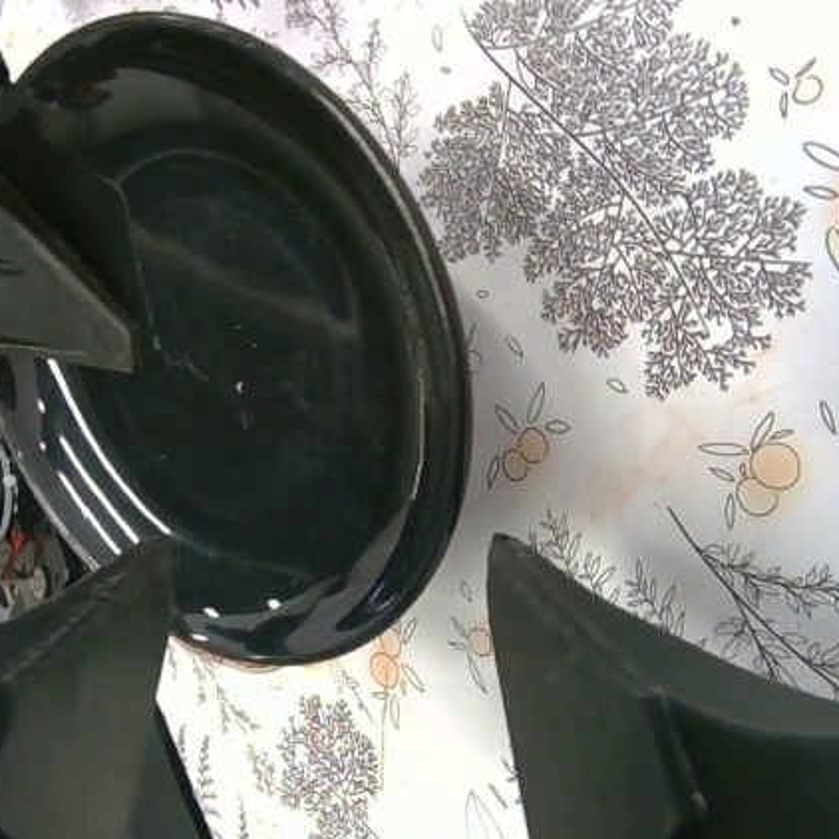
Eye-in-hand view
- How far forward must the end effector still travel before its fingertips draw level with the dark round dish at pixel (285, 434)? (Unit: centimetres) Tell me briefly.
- 3.9 cm more.
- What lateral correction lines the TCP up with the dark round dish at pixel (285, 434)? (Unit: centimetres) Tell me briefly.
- Just about 1.1 cm to the left.
